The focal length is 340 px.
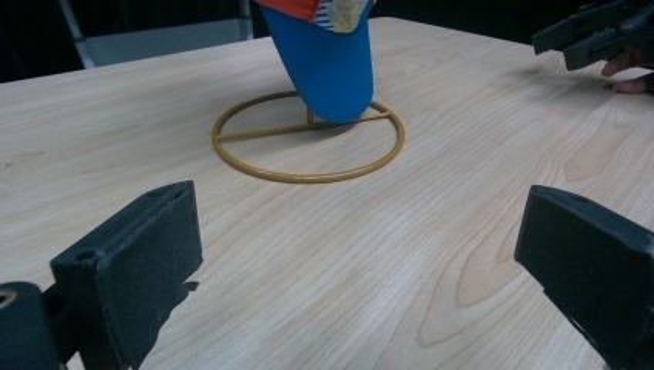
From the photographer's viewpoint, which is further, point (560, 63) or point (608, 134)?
point (560, 63)

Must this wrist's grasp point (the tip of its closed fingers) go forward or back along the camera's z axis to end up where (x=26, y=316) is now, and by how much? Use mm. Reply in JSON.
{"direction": "back", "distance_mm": 61}

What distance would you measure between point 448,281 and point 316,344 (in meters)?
0.069

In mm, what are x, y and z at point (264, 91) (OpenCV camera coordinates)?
(-64, -98, 353)

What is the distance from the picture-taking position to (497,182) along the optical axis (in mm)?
225

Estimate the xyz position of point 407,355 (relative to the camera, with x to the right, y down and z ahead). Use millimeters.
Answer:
(32, 67, 130)

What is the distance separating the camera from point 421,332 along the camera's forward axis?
0.453 ft

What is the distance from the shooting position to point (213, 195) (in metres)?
0.211

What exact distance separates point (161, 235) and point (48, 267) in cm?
13.6

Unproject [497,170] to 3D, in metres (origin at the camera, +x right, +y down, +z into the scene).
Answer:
(0.123, -0.010, 0.238)

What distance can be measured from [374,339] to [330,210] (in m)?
0.082

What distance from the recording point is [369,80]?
0.271 meters

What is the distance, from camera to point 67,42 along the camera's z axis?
1.322 meters

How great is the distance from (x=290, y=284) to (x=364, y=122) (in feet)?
0.590

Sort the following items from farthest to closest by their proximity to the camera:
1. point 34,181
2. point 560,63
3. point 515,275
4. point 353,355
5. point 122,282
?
point 560,63, point 34,181, point 515,275, point 353,355, point 122,282

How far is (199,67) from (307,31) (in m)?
0.249

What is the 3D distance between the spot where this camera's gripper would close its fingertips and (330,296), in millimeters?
59

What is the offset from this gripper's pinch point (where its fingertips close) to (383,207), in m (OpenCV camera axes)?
(0.024, 0.007, 0.090)

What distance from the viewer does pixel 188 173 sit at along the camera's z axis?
22.9 cm

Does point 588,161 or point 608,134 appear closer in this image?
point 588,161

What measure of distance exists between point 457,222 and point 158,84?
1.121 feet

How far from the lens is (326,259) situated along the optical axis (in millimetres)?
169

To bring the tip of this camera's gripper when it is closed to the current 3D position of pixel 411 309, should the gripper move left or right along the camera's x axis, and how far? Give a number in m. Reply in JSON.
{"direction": "right", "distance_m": 0.027}

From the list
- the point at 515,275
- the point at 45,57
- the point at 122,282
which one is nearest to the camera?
the point at 122,282

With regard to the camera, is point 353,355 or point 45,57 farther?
point 45,57

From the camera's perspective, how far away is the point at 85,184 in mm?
218

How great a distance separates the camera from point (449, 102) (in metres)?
0.337
